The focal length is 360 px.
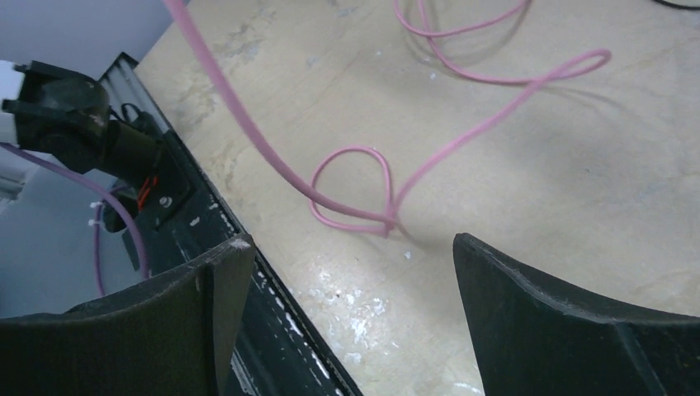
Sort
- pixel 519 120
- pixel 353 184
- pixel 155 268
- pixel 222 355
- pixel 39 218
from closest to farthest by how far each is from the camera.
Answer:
pixel 222 355 < pixel 519 120 < pixel 353 184 < pixel 155 268 < pixel 39 218

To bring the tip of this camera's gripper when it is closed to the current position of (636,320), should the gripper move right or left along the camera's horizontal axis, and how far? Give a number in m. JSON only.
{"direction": "right", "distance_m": 0.046}

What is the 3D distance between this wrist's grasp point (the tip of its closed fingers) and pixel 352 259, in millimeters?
156

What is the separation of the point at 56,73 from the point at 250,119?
187 millimetres

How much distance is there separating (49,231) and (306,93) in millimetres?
459

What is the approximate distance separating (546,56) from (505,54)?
3.3cm

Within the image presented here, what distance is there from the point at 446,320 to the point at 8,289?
0.641 metres

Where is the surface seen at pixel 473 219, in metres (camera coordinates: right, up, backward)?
(0.087, -0.012, -0.269)

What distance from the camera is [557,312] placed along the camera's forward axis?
7.3cm

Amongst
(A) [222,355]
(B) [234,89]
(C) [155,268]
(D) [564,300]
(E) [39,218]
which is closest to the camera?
(D) [564,300]

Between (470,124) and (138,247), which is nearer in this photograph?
(470,124)

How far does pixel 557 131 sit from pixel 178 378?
0.907 feet

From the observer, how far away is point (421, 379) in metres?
0.248

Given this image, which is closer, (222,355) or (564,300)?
(564,300)

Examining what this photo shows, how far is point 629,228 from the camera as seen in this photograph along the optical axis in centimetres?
22.3

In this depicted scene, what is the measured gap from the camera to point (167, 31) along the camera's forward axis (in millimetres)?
590

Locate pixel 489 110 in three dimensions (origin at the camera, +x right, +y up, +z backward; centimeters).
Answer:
(10.9, 7.7, -29.1)

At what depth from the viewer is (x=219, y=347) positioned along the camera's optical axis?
112 mm

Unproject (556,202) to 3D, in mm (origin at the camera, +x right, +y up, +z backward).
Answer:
(139, 1, -247)

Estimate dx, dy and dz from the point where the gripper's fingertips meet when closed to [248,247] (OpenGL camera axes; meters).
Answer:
(-0.042, -0.002, 0.006)

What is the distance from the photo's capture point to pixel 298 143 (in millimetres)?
374

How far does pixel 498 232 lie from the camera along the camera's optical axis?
0.846 ft

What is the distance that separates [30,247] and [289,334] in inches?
19.85

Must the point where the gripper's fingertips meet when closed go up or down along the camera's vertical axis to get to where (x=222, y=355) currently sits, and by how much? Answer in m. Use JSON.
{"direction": "down", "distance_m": 0.033}

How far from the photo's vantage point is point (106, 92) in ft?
1.276

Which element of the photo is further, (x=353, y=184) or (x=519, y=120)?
(x=353, y=184)

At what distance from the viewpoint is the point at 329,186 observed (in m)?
0.338
